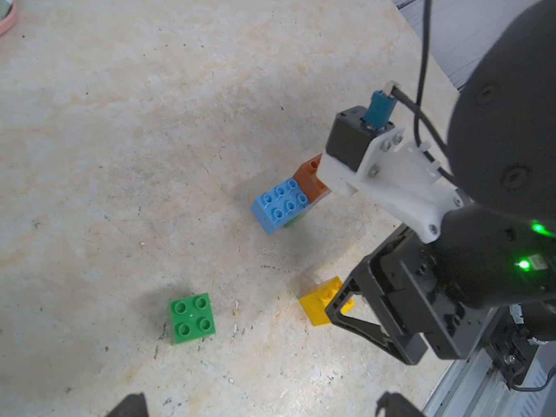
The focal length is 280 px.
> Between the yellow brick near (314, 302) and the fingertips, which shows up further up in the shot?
The yellow brick near (314, 302).
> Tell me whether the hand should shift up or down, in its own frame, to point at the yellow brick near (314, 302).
Down.
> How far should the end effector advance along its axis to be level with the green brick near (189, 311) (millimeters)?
110 mm.
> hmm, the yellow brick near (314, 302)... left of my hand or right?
Right.
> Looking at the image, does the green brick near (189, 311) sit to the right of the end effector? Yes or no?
No.
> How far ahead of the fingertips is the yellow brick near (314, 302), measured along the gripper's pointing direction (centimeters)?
15.8 cm.
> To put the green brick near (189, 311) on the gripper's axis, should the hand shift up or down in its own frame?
Down.
